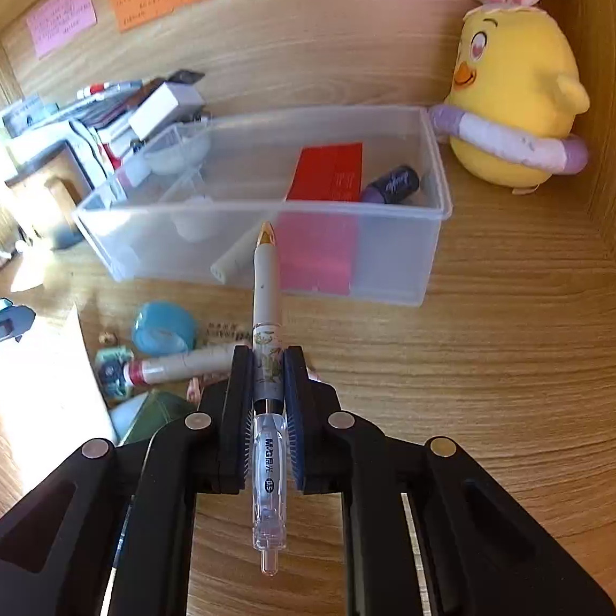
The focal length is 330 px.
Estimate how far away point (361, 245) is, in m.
0.167
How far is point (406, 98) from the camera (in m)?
0.326
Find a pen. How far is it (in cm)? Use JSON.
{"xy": [268, 426], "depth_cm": 9.7}
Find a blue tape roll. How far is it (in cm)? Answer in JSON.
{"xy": [163, 330], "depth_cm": 18.3}
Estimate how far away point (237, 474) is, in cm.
6.3
